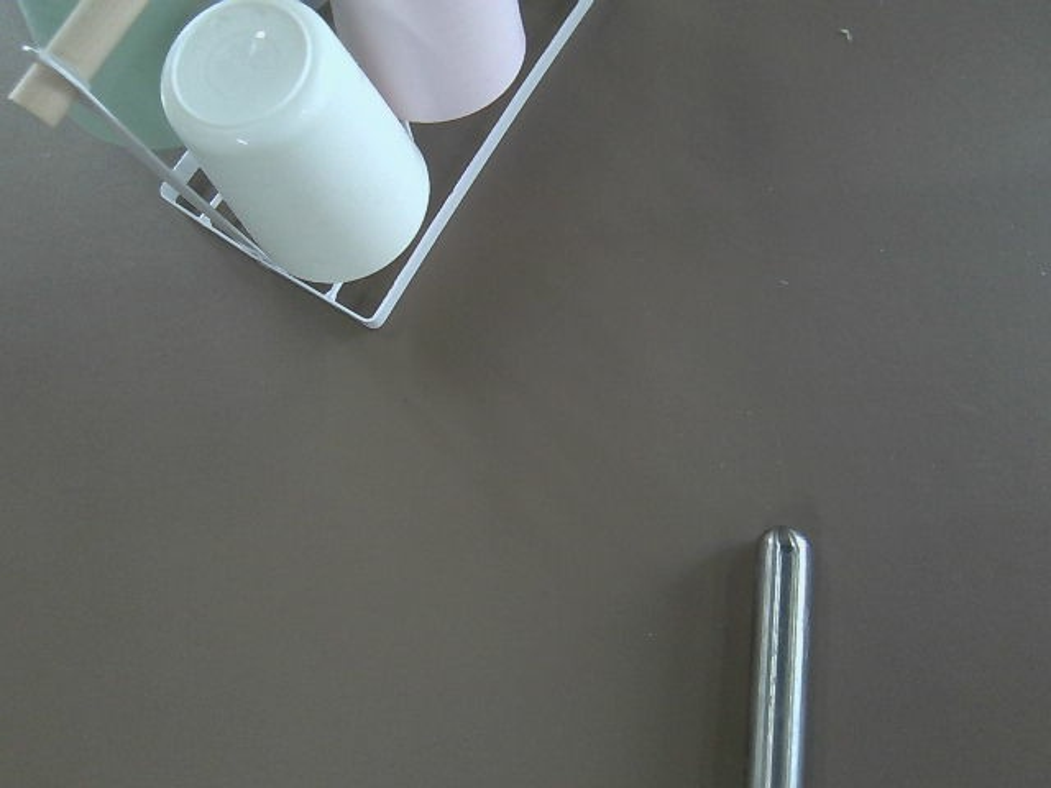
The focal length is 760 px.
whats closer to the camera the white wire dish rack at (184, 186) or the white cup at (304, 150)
white cup
